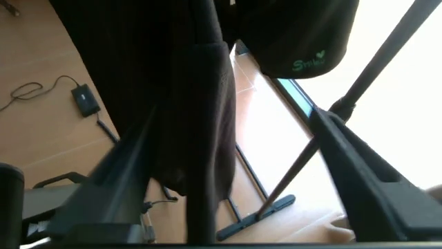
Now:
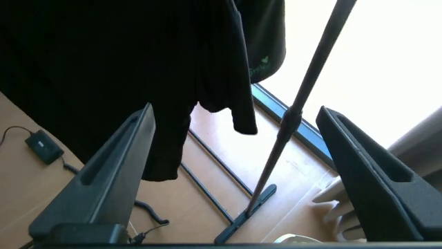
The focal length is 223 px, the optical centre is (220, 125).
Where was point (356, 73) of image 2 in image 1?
[419, 99]
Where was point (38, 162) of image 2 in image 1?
[77, 112]
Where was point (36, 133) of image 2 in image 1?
[81, 86]
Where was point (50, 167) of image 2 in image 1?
[86, 120]
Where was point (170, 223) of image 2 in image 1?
[178, 201]
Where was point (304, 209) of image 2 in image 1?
[321, 230]
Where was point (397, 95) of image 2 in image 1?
out of view
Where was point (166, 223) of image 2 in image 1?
[175, 200]
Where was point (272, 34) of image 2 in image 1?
[336, 25]
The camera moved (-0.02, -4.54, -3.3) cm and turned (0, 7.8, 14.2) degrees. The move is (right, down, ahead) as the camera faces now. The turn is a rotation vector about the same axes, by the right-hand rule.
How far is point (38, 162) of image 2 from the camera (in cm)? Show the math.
In image 1: (77, 112)
Lens distortion: small
Corrected for the turn = (77, 112) rotated by (0, -7.8, -14.2) degrees = (31, 154)
Parallax in y = 154 - 162 = -8 px, too small to triangulate
Depth by eye ≈ 120.1 cm
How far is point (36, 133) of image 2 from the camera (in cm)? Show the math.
In image 1: (81, 86)
Lens distortion: small
Corrected for the turn = (81, 86) rotated by (0, -7.8, -14.2) degrees = (29, 125)
Parallax in y = 125 - 133 = -8 px, too small to triangulate
Depth by eye ≈ 125.1 cm
